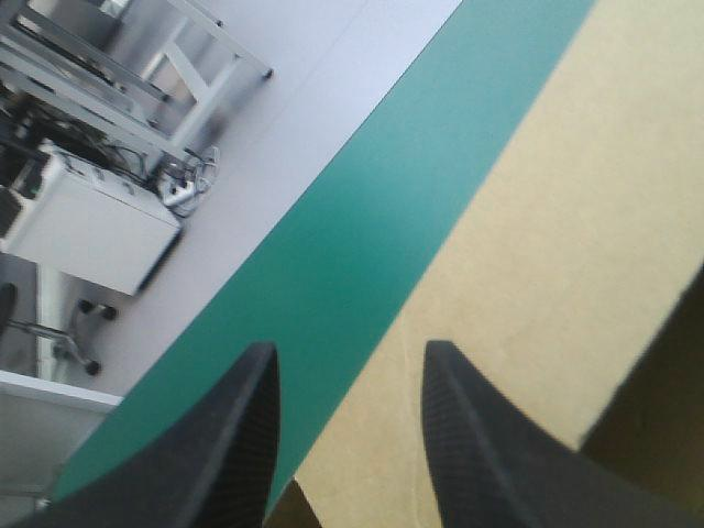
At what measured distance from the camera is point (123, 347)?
159.8cm

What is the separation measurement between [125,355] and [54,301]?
57.3 centimetres

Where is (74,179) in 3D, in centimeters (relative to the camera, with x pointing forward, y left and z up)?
(156.8, 78.1, 16.3)

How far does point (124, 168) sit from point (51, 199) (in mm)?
557

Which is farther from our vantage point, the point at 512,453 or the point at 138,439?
the point at 138,439

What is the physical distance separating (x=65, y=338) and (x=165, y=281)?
13.71 inches

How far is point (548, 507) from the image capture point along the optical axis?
61 millimetres

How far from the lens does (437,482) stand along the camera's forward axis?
0.344ft

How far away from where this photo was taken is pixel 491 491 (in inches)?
2.74

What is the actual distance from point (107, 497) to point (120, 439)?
26.23 inches

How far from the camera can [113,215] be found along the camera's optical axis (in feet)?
5.377

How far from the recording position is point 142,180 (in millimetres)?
2021

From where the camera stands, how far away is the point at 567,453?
7.5 centimetres

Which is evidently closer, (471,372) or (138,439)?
(471,372)

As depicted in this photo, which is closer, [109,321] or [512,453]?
[512,453]

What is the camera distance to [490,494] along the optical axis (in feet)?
0.230

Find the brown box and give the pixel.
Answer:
[550,220]

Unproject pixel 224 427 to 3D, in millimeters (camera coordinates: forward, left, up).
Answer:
(82, 18, -29)
